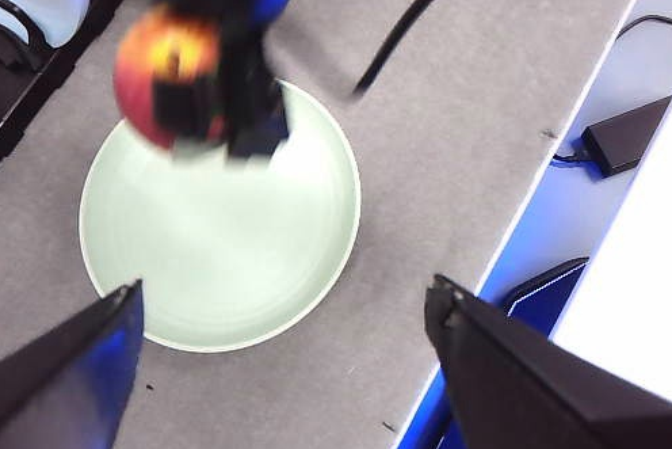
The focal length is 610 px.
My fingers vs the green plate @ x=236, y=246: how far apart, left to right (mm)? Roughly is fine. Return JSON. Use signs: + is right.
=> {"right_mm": -35}
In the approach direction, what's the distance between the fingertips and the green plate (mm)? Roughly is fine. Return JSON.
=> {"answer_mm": 268}
